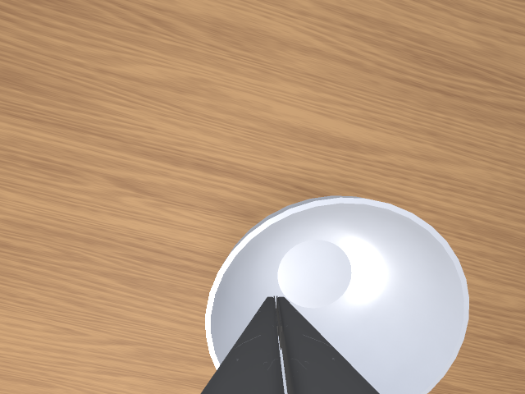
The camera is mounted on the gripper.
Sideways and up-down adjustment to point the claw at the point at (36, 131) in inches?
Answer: left 6.6 inches and up 3.9 inches
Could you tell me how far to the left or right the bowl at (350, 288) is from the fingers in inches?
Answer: right 2.6 inches
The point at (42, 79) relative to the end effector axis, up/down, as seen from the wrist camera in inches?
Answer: up 5.3 inches
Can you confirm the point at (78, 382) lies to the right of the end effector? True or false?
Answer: false
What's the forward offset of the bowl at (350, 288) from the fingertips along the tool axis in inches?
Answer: around 2.4 inches
